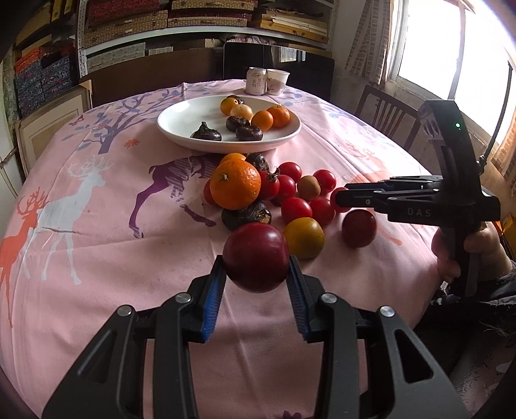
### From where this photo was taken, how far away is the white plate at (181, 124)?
32.5 centimetres

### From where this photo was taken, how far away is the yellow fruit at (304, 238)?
16.3 centimetres

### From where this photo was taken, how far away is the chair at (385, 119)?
77.2 centimetres

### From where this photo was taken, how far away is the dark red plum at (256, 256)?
9.7 centimetres

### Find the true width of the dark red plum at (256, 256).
3.5 centimetres

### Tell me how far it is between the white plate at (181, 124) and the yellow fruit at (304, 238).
30.4 centimetres

